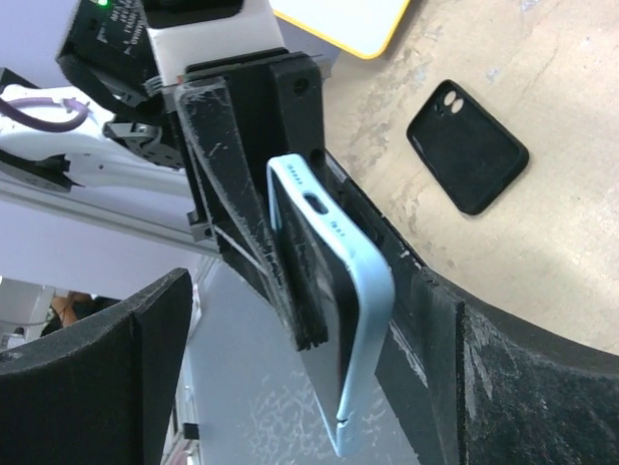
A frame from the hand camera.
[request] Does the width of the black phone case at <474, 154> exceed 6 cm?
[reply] yes
